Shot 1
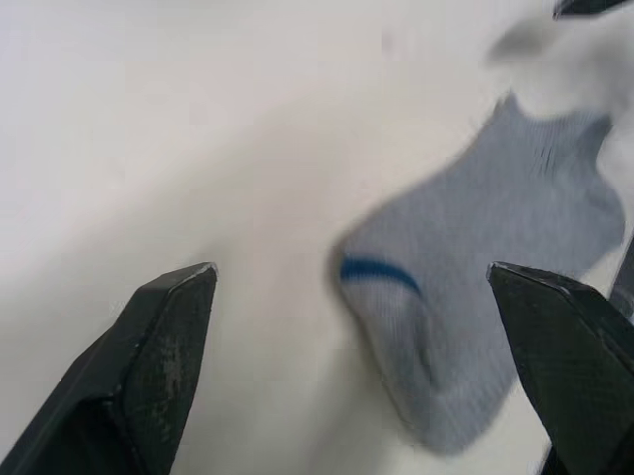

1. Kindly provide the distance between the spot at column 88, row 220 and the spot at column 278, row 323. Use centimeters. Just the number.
6.1
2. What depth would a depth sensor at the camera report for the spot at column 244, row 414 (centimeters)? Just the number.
10.0
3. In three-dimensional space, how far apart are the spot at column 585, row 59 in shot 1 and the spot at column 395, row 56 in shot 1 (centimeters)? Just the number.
16.9
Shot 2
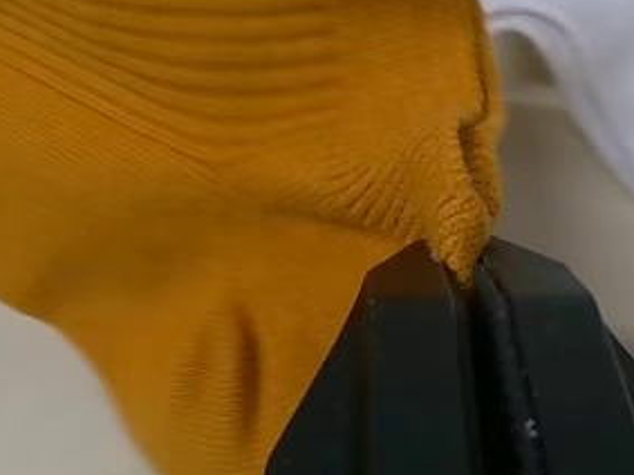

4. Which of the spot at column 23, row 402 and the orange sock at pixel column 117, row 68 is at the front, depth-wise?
orange sock at pixel column 117, row 68
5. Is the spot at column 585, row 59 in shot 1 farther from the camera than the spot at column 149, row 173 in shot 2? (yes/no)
Yes.
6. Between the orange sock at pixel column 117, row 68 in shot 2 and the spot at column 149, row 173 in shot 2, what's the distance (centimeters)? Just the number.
1.8
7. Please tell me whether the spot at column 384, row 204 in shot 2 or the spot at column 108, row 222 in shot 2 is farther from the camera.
spot at column 108, row 222 in shot 2
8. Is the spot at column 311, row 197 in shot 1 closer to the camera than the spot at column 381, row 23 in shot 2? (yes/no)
No.
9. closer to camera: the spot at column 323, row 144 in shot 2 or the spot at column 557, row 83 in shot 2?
spot at column 323, row 144 in shot 2
